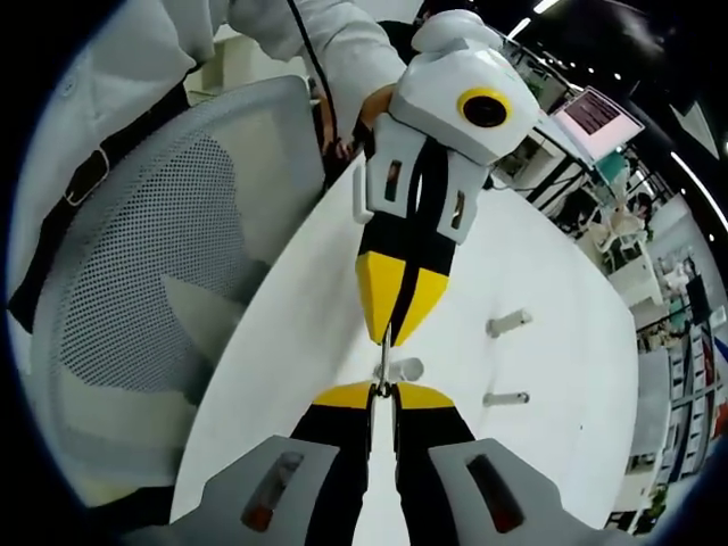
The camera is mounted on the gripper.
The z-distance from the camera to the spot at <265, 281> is 23.2 cm.
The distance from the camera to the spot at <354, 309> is 24.8 cm.
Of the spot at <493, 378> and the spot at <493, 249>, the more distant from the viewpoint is the spot at <493, 249>.
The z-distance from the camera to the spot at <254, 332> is 20.7 cm.
